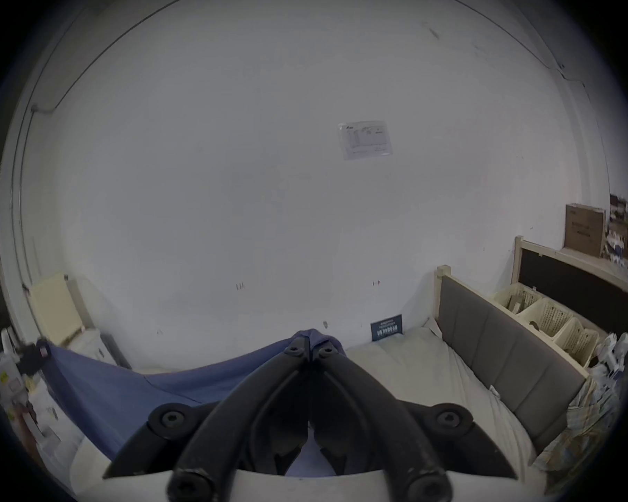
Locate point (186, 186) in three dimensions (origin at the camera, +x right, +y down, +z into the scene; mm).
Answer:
(-558, -283, 717)

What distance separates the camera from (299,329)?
897 millimetres

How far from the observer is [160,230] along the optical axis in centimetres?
74.9

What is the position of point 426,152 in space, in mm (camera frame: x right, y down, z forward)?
(522, -458, 747)

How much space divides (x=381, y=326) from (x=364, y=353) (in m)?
0.163

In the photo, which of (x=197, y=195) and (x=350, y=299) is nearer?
(x=197, y=195)

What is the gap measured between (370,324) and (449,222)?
0.650 metres

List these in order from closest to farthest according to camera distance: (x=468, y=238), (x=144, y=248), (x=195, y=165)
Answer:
(x=195, y=165) → (x=144, y=248) → (x=468, y=238)

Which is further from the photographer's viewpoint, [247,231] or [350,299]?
[350,299]

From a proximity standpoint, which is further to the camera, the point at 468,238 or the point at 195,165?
the point at 468,238

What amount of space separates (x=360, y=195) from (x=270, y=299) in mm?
596

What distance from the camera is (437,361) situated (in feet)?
2.165

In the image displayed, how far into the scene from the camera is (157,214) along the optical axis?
2.397 ft

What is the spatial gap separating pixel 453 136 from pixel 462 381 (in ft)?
3.651

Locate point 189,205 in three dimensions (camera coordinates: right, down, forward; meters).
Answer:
(-0.542, -0.200, 0.737)

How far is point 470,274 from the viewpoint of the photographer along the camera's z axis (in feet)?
2.974

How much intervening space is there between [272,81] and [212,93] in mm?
276

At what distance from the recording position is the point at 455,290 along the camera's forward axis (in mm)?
697

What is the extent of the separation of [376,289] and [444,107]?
101.2 centimetres

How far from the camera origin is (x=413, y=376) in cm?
63.6

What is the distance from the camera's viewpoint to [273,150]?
0.714 meters

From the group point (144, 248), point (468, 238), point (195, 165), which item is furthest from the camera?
point (468, 238)

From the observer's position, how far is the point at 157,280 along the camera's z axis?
2.628 ft
